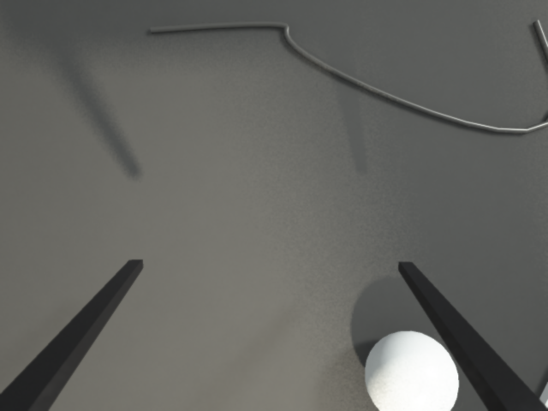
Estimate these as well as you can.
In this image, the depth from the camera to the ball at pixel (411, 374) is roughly 181 mm.
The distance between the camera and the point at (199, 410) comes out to 214 mm.
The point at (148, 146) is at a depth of 222 mm.
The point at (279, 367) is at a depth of 217 mm.
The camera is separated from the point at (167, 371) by 215 mm.
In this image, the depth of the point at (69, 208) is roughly 218 mm.
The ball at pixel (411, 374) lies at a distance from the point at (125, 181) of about 158 mm.
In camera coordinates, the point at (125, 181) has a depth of 220 mm.
